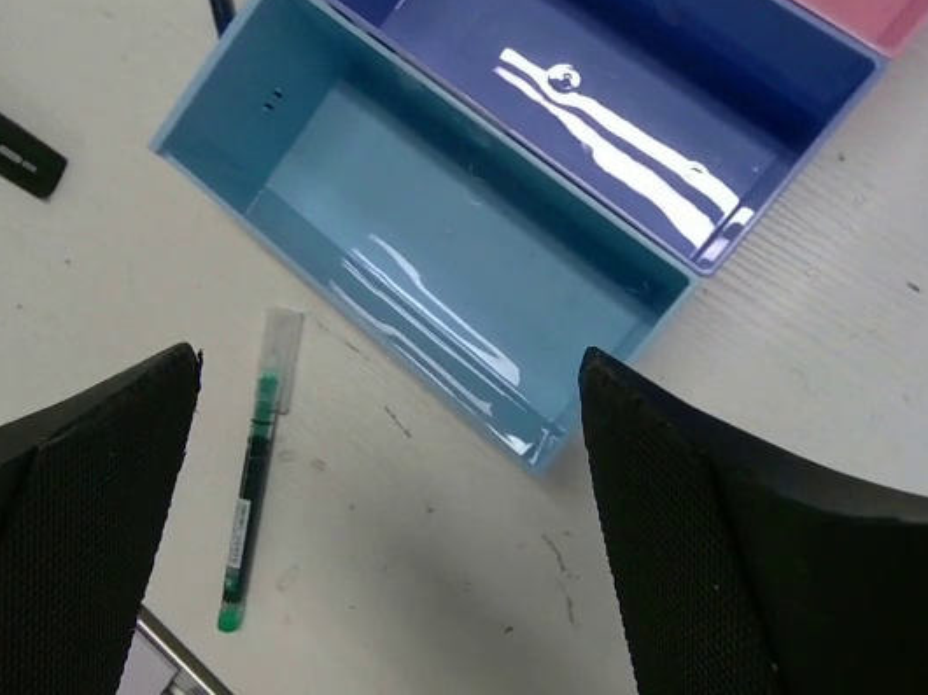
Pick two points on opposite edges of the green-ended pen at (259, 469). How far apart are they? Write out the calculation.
Actual size ≈ 14.1 cm
Opposite edges: (233, 631), (286, 311)
Apparent size = √((286 - 233)² + (631 - 311)²) = 324 px
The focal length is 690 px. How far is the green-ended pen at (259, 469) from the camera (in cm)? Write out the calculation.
Distance from the camera = focal length · actual size / apparent size = 690 · 14.1 / 324 = 30.0 cm
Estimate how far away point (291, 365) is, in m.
0.30
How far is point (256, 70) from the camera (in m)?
0.24
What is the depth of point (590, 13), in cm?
26.5
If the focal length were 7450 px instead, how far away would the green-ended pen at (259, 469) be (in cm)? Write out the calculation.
Distance from the camera = focal length · actual size / apparent size = 7450 · 14.1 / 324 = 324.2 cm
